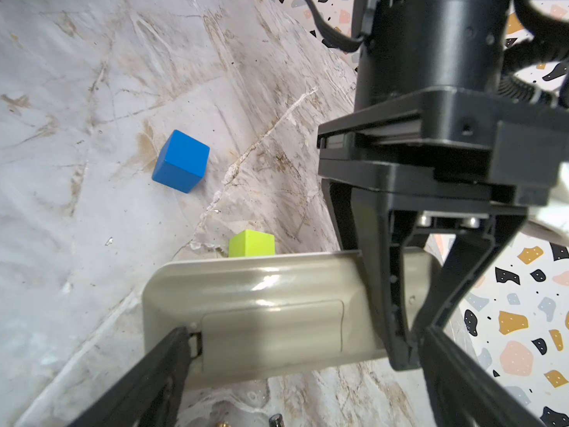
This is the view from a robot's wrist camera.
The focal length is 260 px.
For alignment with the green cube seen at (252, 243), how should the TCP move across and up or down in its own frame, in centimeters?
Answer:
Left by 4 cm, down by 4 cm
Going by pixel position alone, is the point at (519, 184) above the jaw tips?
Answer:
Yes
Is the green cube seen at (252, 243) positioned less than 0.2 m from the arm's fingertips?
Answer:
Yes
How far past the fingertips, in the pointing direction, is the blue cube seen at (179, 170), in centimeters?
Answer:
Approximately 12 cm
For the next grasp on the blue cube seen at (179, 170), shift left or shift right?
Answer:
Left
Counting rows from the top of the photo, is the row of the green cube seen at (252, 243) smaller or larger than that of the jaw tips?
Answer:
Smaller
